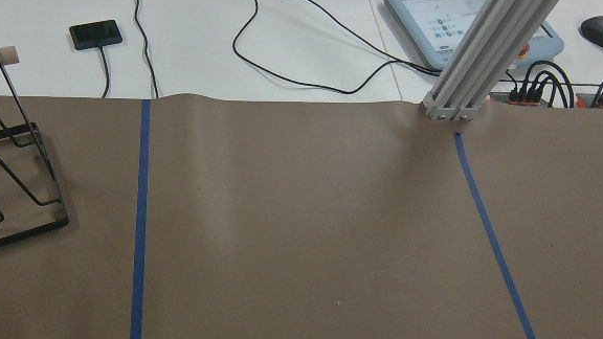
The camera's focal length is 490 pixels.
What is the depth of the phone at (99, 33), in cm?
75.6
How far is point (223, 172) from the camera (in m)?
0.559
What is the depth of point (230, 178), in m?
0.556
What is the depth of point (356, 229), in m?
0.544
